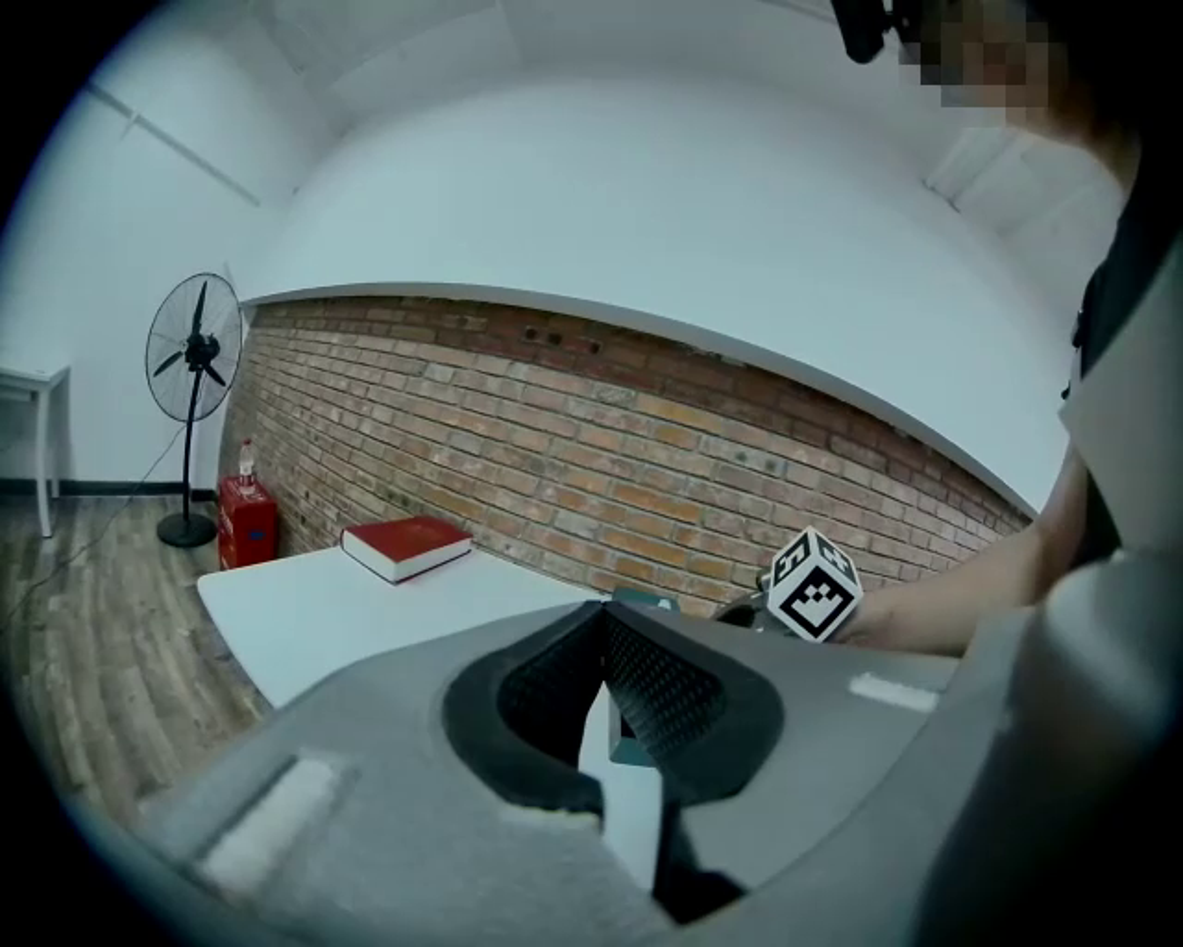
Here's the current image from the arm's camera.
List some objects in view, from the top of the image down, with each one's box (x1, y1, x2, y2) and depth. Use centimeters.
1. red hardcover book: [340, 516, 471, 583], 46.1 cm
2. black white marker cube: [767, 527, 863, 642], 19.3 cm

